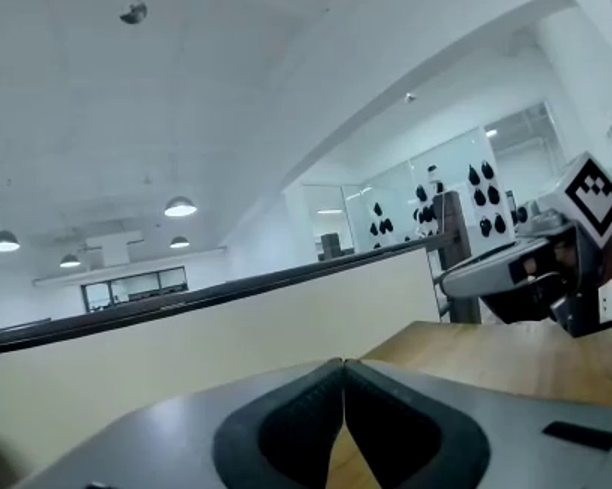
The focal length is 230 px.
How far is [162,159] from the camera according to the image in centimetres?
343.7

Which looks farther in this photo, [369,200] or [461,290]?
[369,200]

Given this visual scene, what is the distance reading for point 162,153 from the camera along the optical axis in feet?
10.886

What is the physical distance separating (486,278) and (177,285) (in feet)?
19.438

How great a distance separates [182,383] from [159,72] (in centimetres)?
319.4

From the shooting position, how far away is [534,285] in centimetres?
12.5

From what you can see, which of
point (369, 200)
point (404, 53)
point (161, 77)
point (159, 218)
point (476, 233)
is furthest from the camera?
point (159, 218)

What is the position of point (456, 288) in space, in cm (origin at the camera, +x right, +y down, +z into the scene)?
(12.2, 3.6, 15.7)

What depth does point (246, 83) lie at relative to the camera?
2.607 meters

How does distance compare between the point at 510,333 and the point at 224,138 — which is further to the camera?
the point at 224,138

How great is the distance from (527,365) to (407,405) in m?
0.474

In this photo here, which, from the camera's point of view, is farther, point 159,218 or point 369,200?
point 159,218

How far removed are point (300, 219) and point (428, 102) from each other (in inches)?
96.10

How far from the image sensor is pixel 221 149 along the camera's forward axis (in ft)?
12.153

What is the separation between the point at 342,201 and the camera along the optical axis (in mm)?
4036

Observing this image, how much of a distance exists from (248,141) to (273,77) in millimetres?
1295

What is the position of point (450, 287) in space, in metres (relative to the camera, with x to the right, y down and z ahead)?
(0.119, 0.035, 0.161)

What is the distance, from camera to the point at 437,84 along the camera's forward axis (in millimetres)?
2142

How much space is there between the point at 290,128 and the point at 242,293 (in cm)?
275.7

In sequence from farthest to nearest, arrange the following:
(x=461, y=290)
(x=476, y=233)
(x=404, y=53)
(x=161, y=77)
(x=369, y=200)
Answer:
(x=369, y=200) → (x=476, y=233) → (x=161, y=77) → (x=404, y=53) → (x=461, y=290)

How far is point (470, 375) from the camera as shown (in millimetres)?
333

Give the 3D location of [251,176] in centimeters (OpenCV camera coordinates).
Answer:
(-96.8, -119.0, 387.0)

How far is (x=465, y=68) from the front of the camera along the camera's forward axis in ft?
5.978
